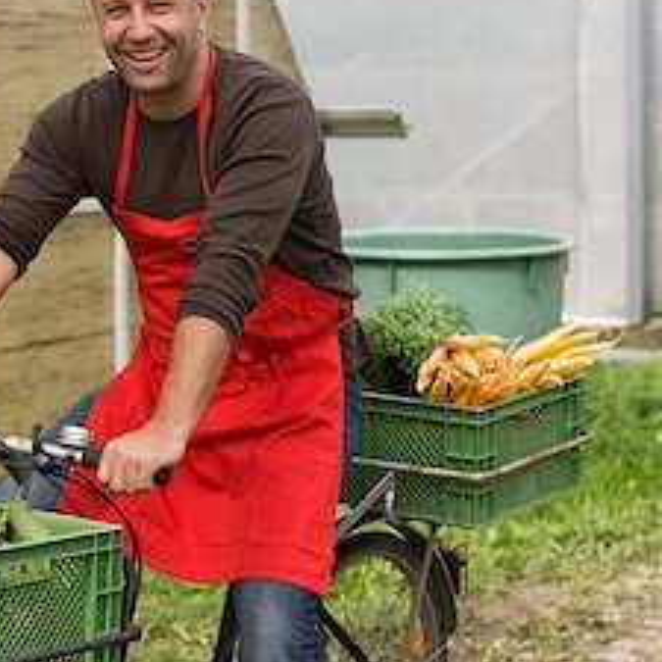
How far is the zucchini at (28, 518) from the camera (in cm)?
356.2
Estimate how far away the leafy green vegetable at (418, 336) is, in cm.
486.3
